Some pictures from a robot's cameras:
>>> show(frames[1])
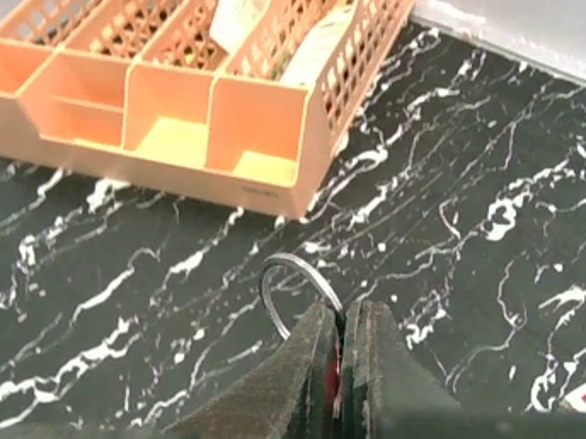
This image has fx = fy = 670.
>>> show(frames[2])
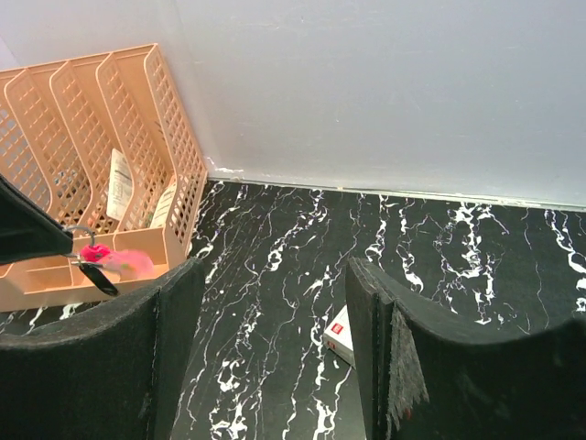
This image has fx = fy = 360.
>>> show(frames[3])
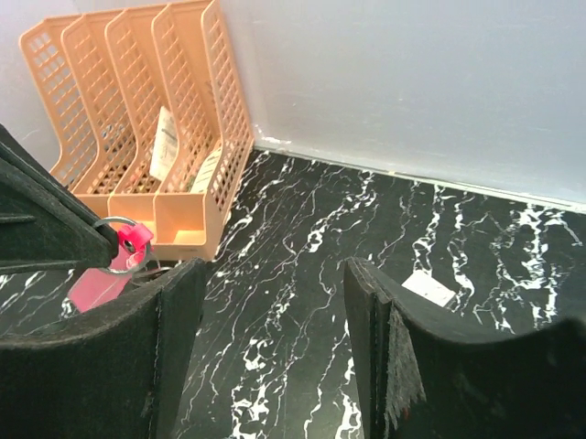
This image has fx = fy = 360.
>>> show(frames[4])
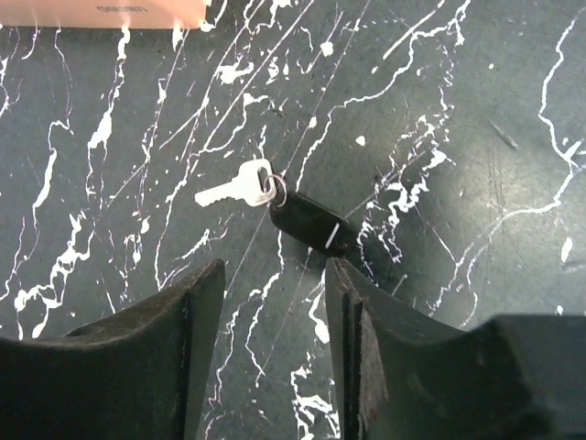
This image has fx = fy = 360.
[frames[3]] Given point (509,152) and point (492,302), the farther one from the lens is point (509,152).
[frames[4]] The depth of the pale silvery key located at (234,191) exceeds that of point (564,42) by 60mm.
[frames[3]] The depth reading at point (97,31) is 622mm.
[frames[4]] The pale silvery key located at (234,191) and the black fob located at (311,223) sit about 50mm from each other.
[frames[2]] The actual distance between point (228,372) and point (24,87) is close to 596mm.
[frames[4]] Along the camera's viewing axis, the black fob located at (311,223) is 190mm out.
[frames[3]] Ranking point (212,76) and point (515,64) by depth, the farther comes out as point (212,76).
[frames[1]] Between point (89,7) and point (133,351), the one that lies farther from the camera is point (89,7).
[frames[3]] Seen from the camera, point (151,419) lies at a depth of 87mm.
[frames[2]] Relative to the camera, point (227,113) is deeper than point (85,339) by 614mm.
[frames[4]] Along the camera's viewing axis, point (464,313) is 172mm out.
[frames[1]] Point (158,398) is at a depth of 478mm.
